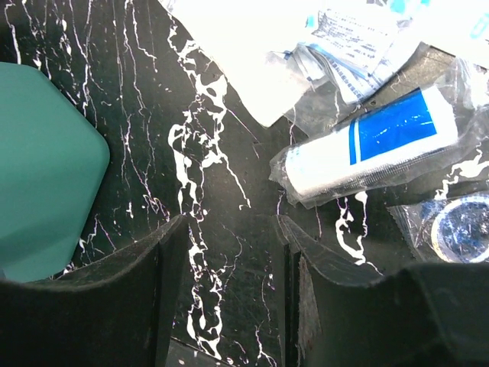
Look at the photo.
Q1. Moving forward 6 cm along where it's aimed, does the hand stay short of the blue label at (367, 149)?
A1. No.

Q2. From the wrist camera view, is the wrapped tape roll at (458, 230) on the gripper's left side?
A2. No.

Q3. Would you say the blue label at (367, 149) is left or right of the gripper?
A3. right

